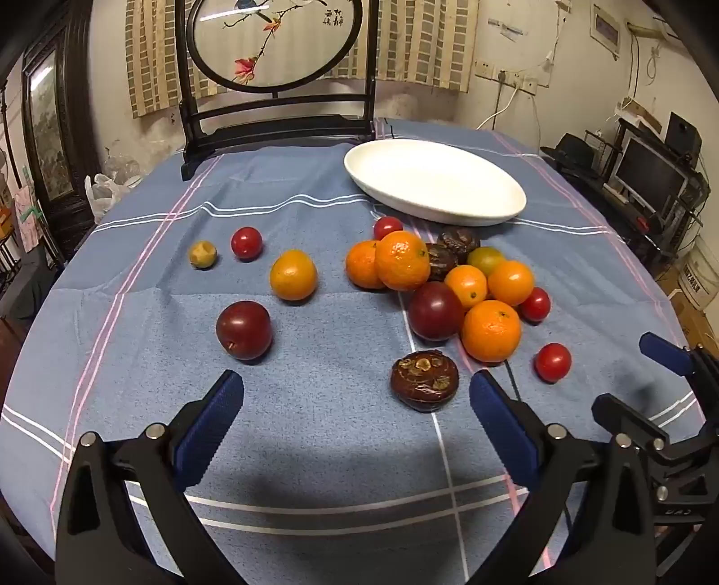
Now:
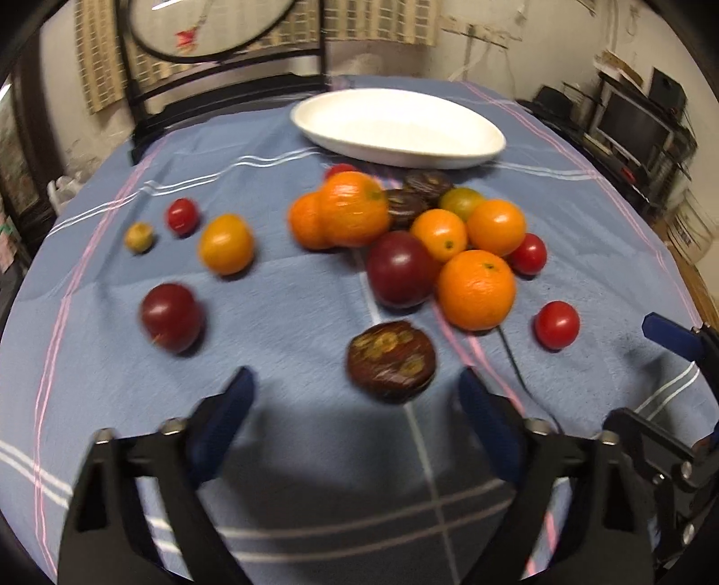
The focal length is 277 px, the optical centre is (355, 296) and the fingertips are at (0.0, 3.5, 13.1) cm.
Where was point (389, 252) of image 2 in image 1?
[429, 298]
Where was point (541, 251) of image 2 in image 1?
[546, 303]
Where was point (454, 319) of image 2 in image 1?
[472, 352]
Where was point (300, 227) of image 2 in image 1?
[357, 269]
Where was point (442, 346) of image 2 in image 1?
[462, 372]
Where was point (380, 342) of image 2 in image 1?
[418, 364]
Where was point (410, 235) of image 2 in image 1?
[444, 285]
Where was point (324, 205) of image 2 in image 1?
[383, 257]
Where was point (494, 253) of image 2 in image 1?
[507, 303]
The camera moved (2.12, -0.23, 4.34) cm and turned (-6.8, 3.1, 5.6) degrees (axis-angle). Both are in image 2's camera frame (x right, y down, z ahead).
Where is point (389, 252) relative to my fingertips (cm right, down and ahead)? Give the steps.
In image 1: (429, 298)
Lens distortion: too large to triangulate
Depth by eye ~ 13.6 cm
Right of the camera = (x - centre x) * depth / focal length = (389 - 355) * 13.6 / 277 = 1.7 cm
Down from the camera = (y - centre y) * depth / focal length = (252 - 296) * 13.6 / 277 = -2.2 cm
Offset = (right, down, depth) - fingertips = (1.7, -2.2, 13.6) - (0.0, 3.5, 13.1) = (1.7, -5.7, 0.5) cm
Between the fingers? no
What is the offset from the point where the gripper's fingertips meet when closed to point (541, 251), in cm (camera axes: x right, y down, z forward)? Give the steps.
In image 1: (546, 303)
Lens distortion: too large to triangulate
Depth by eye ~ 15.6 cm
Right of the camera ~ 12.7 cm
Down from the camera ~ -3.0 cm
Offset = (right, down, depth) - fingertips = (12.7, -3.0, 15.6) - (0.0, 3.5, 13.1) = (12.7, -6.5, 2.5) cm
Between the fingers? no
